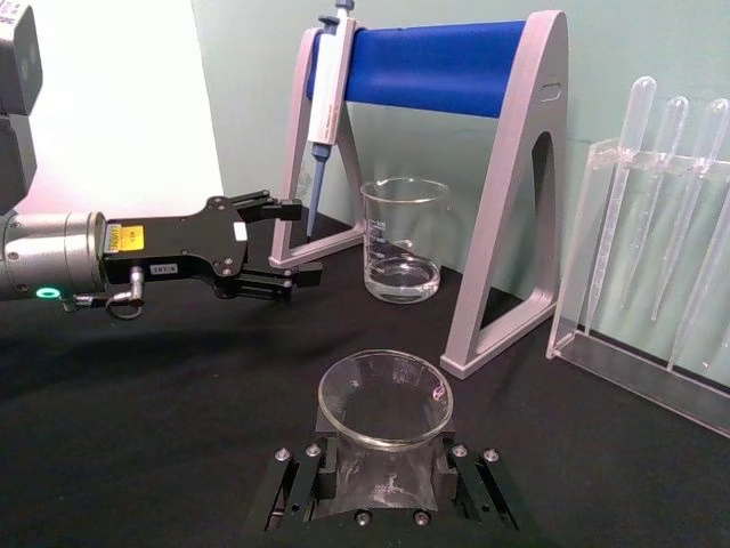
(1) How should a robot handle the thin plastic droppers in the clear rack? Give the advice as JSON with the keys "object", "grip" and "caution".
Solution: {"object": "plastic dropper", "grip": "hold lightly near the top and lift straight up out of the rack", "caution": "avoid squeezing the bulb or bending the thin stem"}
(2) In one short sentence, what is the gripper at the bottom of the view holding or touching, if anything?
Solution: It is holding a clear glass beaker between its jaws.
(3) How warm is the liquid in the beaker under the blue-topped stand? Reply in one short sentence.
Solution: I can't tell the liquid's temperature from a photo.
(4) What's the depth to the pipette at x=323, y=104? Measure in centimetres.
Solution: 45.2
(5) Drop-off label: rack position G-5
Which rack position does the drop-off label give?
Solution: G-5
